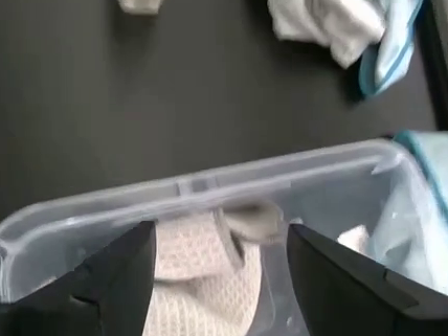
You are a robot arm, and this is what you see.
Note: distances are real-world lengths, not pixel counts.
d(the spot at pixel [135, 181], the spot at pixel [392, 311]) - 268 millimeters
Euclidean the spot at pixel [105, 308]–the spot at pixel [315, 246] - 53 millimeters
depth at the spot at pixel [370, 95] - 407 millimeters
